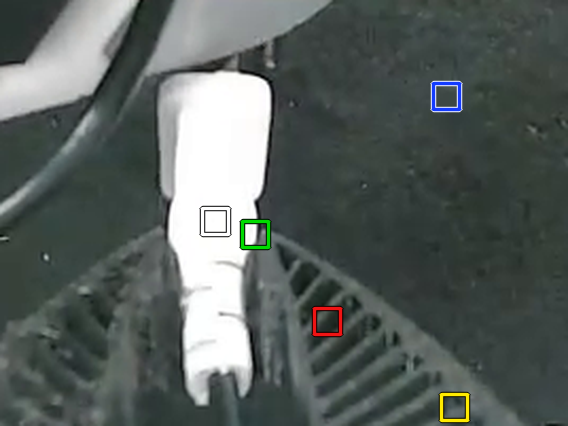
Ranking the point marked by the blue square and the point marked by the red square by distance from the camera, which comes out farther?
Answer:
point marked by the blue square
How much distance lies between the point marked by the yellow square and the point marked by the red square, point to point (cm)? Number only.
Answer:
2.1
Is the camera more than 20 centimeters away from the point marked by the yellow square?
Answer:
No.
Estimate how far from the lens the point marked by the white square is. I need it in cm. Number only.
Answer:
13.3
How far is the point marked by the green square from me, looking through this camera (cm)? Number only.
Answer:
13.7
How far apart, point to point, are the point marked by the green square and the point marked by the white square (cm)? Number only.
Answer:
0.7
